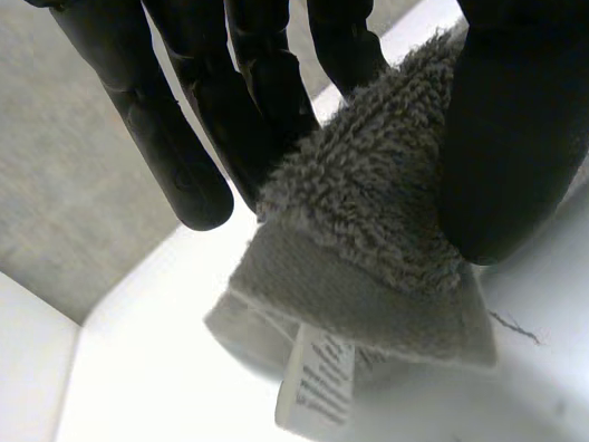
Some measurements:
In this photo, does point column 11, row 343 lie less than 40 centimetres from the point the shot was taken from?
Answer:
no
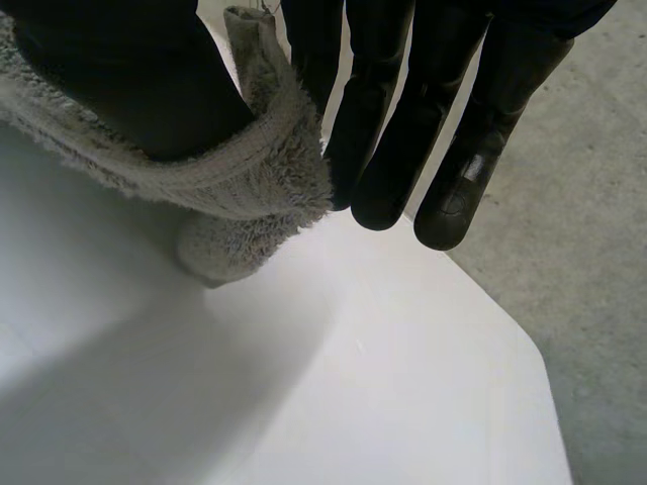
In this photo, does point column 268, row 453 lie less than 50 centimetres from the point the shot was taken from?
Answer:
yes
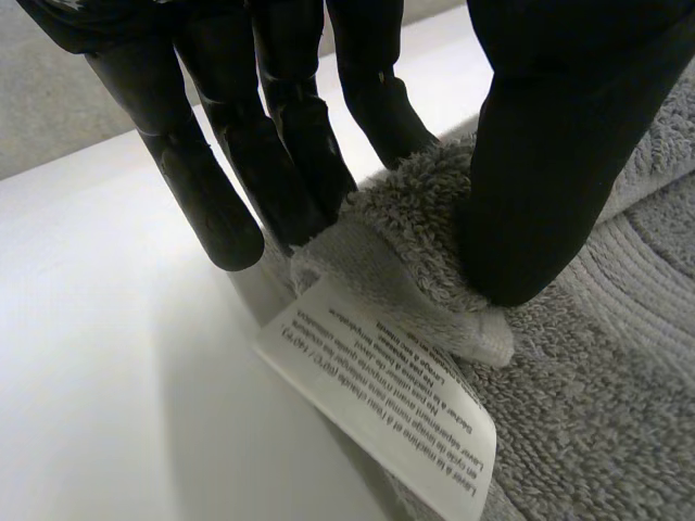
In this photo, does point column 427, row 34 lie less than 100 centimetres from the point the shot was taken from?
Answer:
yes
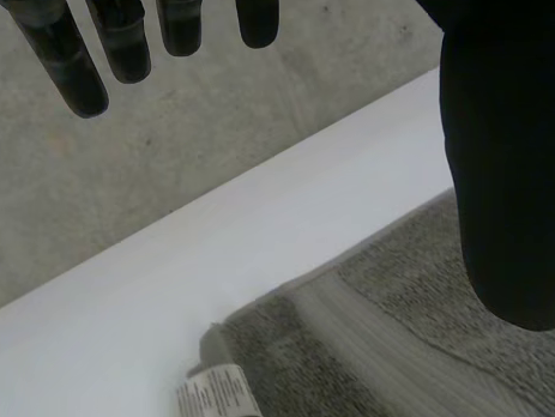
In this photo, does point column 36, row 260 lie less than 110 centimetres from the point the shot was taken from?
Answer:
yes
